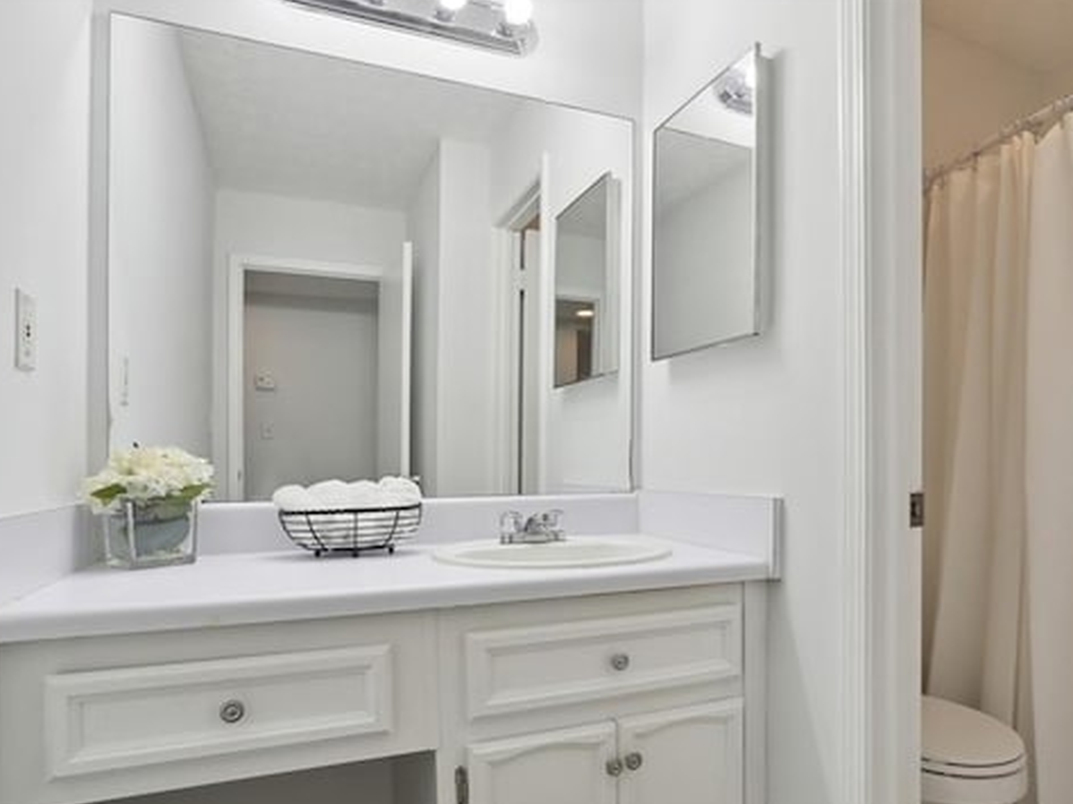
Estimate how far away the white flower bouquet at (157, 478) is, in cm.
126.5
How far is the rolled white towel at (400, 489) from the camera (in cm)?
156.8
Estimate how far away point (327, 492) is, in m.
1.498
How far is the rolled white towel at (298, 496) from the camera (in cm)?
146.1
